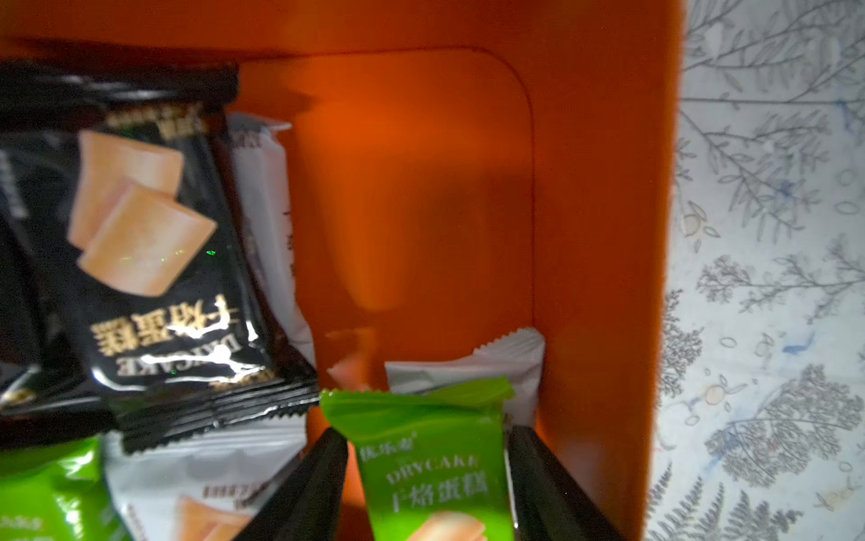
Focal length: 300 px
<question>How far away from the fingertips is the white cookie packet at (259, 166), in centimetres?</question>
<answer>Around 9.0 cm, I'd say.</answer>
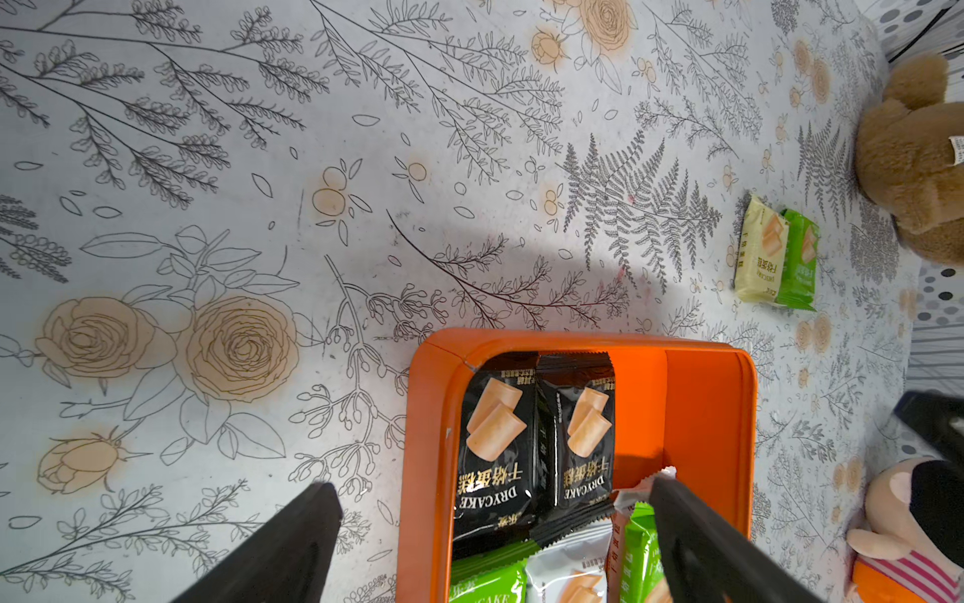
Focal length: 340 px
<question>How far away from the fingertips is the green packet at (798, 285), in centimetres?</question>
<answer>Around 34.5 cm, I'd say.</answer>
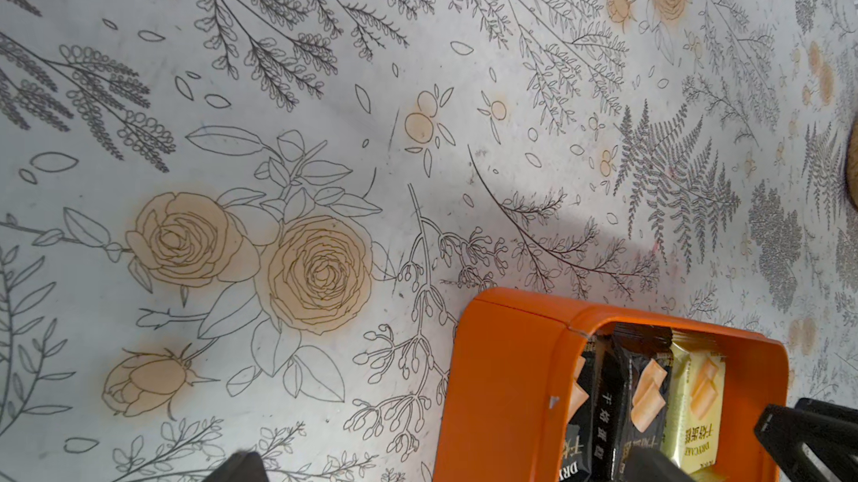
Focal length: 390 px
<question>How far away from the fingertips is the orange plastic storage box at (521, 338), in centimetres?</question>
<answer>Around 5.8 cm, I'd say.</answer>
